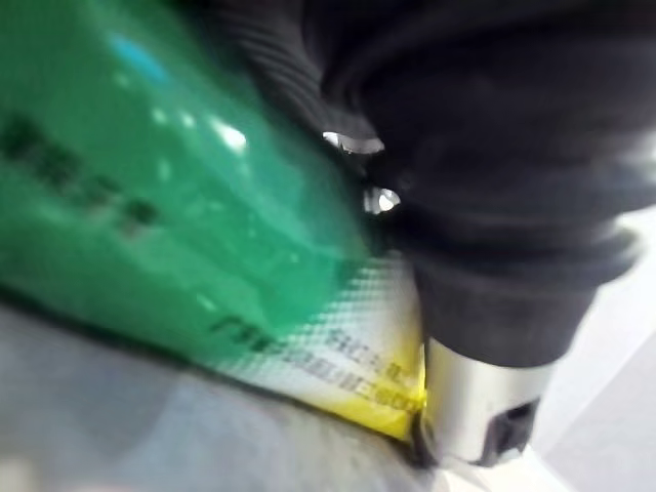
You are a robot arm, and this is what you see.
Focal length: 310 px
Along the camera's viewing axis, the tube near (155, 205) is 50 mm out.
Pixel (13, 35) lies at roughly 39 mm from the camera.
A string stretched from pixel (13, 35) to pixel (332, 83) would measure 44 mm.
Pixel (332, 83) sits 55 mm from the camera.
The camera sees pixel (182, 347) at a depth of 62 mm.
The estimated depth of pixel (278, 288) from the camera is 63 mm.
